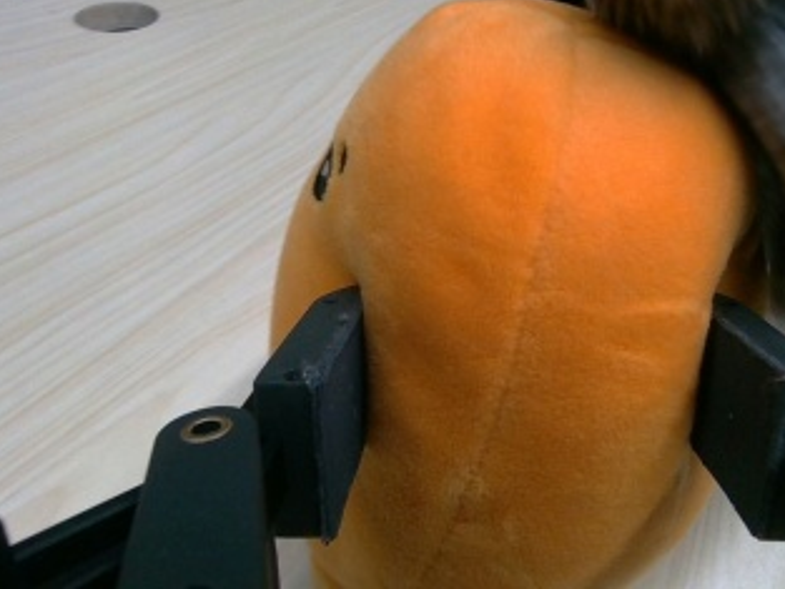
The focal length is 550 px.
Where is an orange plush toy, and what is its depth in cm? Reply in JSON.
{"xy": [527, 204], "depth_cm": 7.4}
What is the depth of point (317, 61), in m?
0.347
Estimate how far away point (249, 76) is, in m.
0.325
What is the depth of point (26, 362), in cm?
18.4
